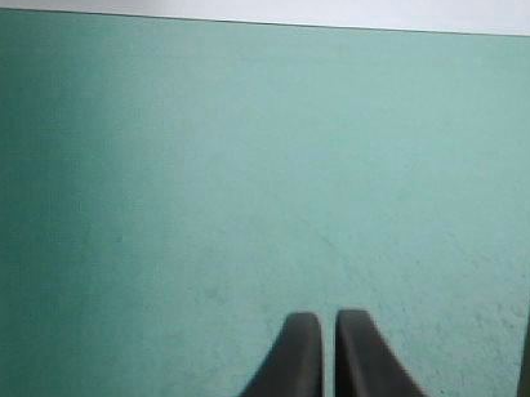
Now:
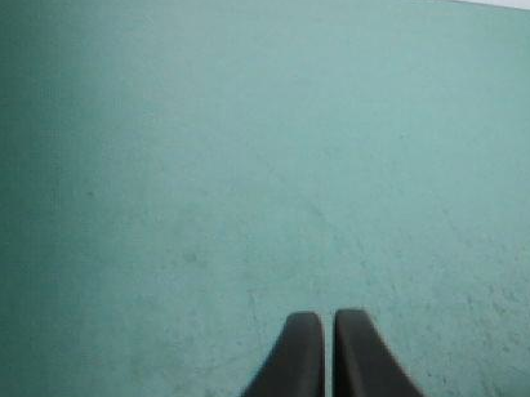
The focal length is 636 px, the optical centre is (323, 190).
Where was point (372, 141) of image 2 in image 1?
[378, 172]
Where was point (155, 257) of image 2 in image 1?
[179, 295]
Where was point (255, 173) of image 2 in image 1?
[269, 210]
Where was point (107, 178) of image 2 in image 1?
[132, 224]
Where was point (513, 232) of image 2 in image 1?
[520, 250]
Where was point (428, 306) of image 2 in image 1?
[439, 326]
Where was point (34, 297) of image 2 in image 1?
[71, 338]
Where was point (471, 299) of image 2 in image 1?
[480, 318]
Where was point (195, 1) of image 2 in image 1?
[206, 54]
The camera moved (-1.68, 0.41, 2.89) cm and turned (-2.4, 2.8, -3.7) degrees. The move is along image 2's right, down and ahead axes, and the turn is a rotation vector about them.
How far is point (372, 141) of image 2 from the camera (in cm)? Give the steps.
Match in image 1: (378, 172)
Lens distortion: small
Corrected for the turn = (378, 172) rotated by (2.4, -2.8, 3.7) degrees = (349, 148)
Parallax in x = 349 - 372 = -23 px
Pixels from centre = 349 - 323 = 26 px
Depth = (focal length · move right - pixels from centre · move ahead) / parallax = (636 · (-1.68) - 26 · 2.89) / (-23) = (-1068.48 - 75.14) / (-23) = -1143.62 / (-23) = 49.7 cm
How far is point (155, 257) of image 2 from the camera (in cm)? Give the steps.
Match in image 1: (179, 295)
Lens distortion: small
Corrected for the turn = (179, 295) rotated by (2.4, -2.8, 3.7) degrees = (141, 258)
Parallax in x = 141 - 155 = -14 px
Pixels from centre = 141 - 323 = -182 px
Depth = (focal length · move right - pixels from centre · move ahead) / parallax = (636 · (-1.68) - (-182) · 2.89) / (-14) = (-1068.48 - (-525.98)) / (-14) = -542.5 / (-14) = 38.8 cm
